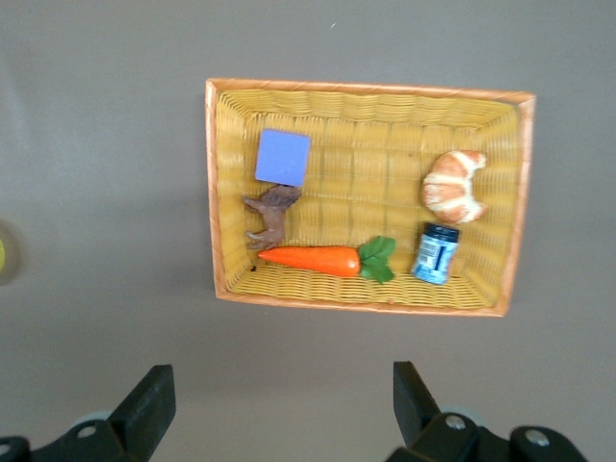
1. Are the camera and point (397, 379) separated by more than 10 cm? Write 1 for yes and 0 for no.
1
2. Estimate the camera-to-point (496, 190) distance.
49.6 cm
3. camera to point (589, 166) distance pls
51.2 cm
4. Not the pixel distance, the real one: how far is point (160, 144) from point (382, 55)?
32.9 cm
